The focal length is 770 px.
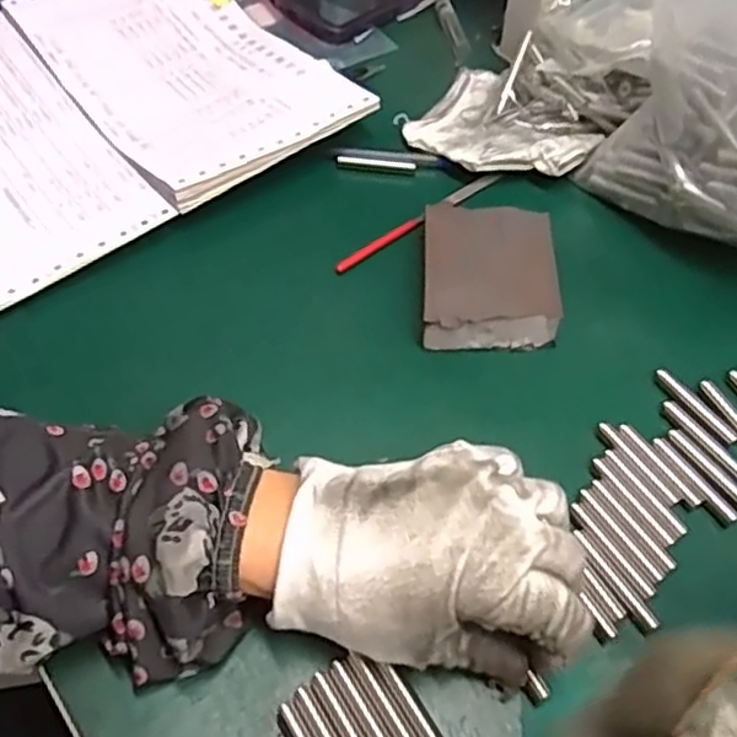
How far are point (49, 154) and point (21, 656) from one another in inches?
12.02

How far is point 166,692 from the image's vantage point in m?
0.298

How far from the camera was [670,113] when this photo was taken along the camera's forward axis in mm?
398

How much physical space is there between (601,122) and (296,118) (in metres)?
0.189

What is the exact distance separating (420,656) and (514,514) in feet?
0.199

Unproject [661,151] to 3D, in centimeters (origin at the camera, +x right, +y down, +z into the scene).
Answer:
(16.0, -11.8, 40.8)

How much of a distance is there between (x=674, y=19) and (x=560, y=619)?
300 millimetres

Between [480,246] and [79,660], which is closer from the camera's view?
[79,660]

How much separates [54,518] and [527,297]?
0.233 metres

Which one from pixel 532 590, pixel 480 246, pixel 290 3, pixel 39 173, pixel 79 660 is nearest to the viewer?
pixel 532 590

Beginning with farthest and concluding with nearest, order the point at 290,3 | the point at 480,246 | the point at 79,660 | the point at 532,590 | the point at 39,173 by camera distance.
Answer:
the point at 290,3 > the point at 39,173 > the point at 480,246 > the point at 79,660 > the point at 532,590

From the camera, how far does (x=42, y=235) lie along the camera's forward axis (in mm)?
428

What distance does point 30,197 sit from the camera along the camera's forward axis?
1.474 ft

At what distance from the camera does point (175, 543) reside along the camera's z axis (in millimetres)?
266

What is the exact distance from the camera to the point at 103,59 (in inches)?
20.18

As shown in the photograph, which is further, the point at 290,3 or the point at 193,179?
the point at 290,3

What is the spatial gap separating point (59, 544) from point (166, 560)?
43 mm

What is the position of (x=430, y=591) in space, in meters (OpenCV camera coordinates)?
(0.021, 0.076, 0.266)

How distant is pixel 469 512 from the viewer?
279mm

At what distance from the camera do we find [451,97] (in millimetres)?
507

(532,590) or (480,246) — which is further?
(480,246)

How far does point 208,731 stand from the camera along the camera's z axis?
29.1 centimetres

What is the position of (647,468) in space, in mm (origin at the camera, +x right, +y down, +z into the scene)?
(129, 46, 352)
